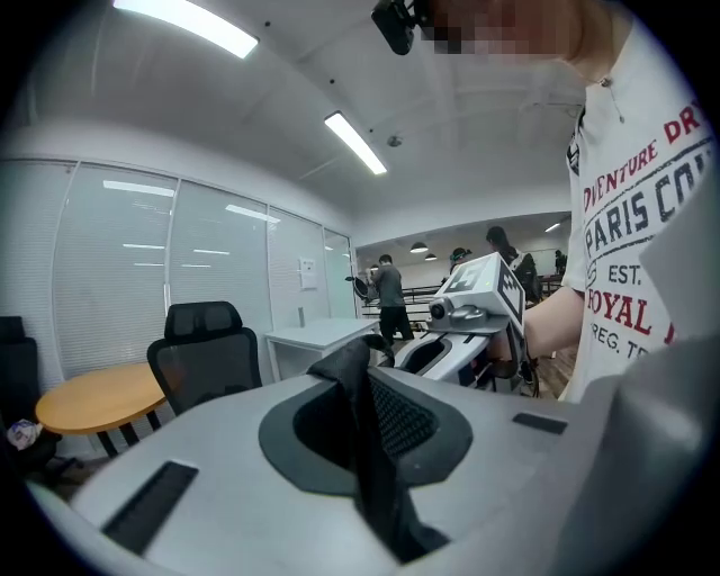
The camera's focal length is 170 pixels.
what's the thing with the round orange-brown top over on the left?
A table
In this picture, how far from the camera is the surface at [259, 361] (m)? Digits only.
1.59
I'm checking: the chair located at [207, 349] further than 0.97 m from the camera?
No.
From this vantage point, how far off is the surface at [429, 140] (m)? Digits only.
2.17
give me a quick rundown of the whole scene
It's an indoor office or lab space seen through a fisheye lens, with glass partitions and some furniture on the left. Someone in a printed white T-shirt stands close on the right near a handheld device with black-and-white markers. A few other people are in the background.
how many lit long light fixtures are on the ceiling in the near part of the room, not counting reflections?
There are two.
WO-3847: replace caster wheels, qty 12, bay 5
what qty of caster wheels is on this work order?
The work order lists 12 caster wheels.
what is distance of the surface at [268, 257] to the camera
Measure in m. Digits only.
1.84
